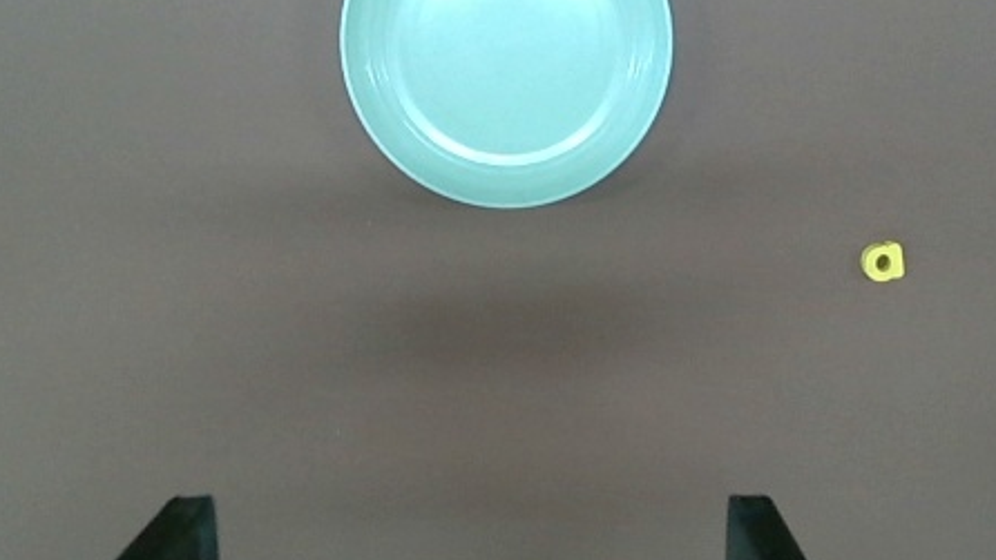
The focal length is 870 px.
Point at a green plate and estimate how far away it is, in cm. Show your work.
Pixel: (505, 27)
Edges: (342, 40), (671, 40)
Size in pixels = 671 − 342 = 329 px
Real size ≈ 19.5 cm
Distance = focal length × real size / size in pixels = 870 × 19.5 / 329 = 51.6 cm
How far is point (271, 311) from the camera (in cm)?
57.1
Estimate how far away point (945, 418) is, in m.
0.59
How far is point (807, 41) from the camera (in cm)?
53.9
